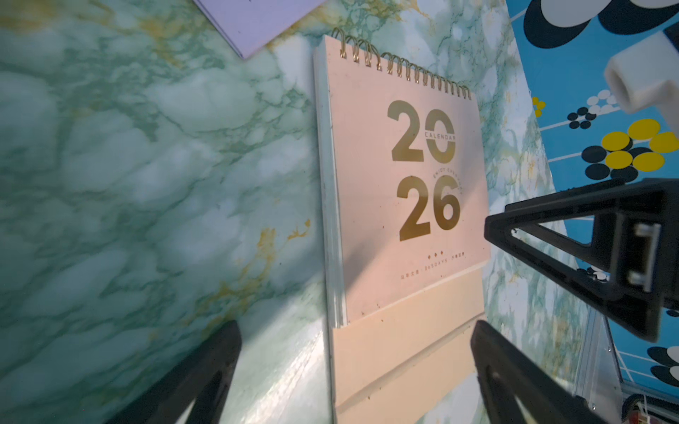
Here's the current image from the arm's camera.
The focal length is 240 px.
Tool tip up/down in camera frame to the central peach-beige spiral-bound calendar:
Up
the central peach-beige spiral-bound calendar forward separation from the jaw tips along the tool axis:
82 millimetres
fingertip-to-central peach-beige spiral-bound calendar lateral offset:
Right by 31 millimetres
